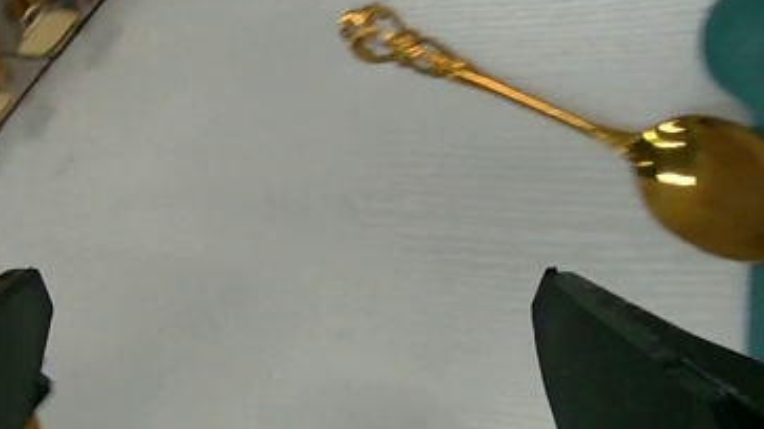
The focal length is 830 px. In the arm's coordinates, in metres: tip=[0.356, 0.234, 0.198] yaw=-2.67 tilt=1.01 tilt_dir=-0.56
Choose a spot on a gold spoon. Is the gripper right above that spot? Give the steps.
Gold spoon: at (714, 186)
Where the gripper would land: (637, 212)
Gap right in the picture ≈ 0.031 m
Gap up in the picture ≈ 0.011 m
Picture right, in the arm's axes = (cos(yaw), sin(yaw)) = (cos(-2.67), sin(-2.67)) = (-0.891, -0.454)
Picture up, in the arm's axes = (-sin(yaw), cos(yaw)) = (0.454, -0.891)
Move = gap right × picture right + gap up × picture up = 0.031 × (-0.891, -0.454) + 0.011 × (0.454, -0.891) = (-0.023, -0.024) m
Goal = tip + move = (0.356, 0.234) + (-0.023, -0.024) = (0.333, 0.210) m
Length of the move = √((-0.023)² + (-0.024)²) = 0.033 m
Lined up (within 0.02 m)? 0.033 ≥ 0.02, so no
